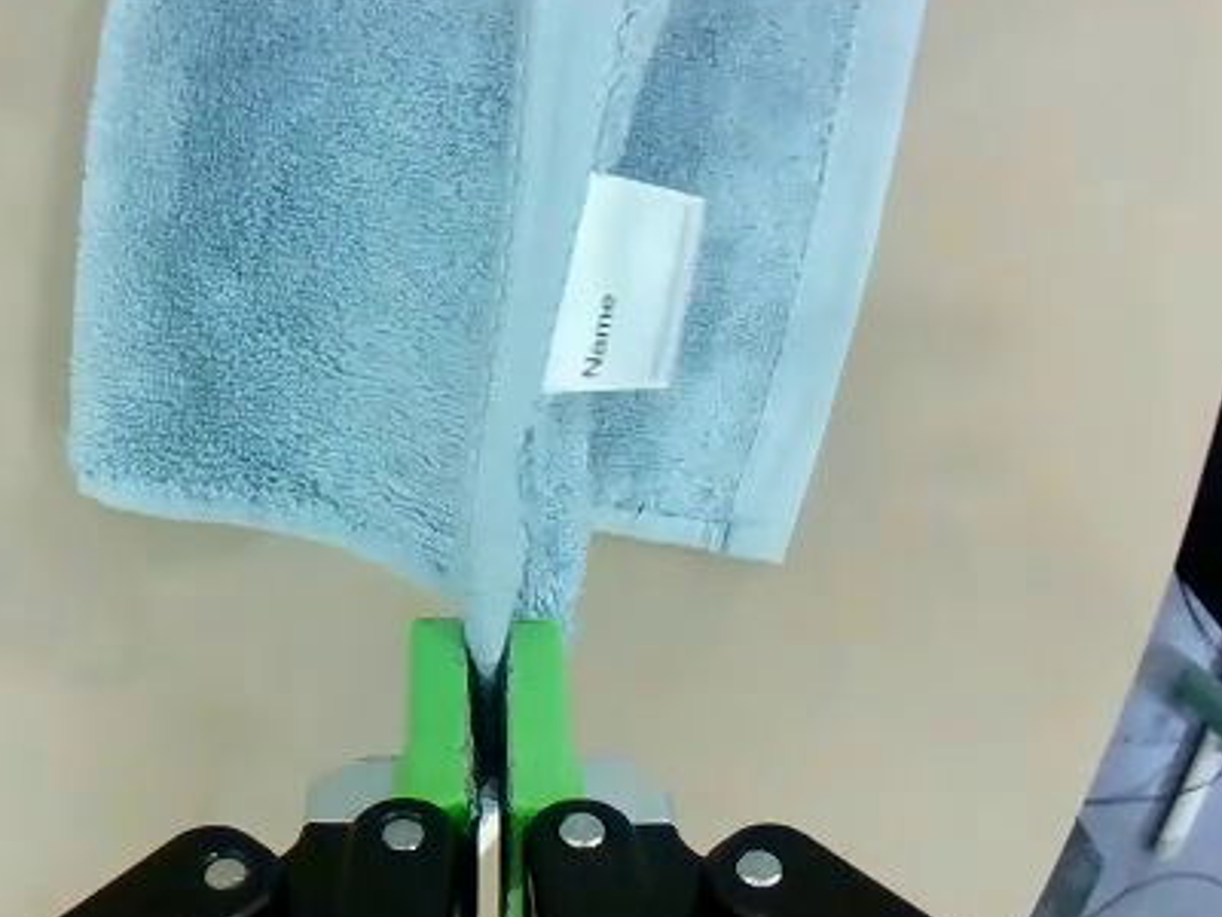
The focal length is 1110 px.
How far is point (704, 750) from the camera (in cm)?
28.7
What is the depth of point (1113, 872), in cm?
155.7
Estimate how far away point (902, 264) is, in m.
0.252
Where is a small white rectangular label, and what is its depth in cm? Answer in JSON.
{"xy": [621, 279], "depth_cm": 23.2}
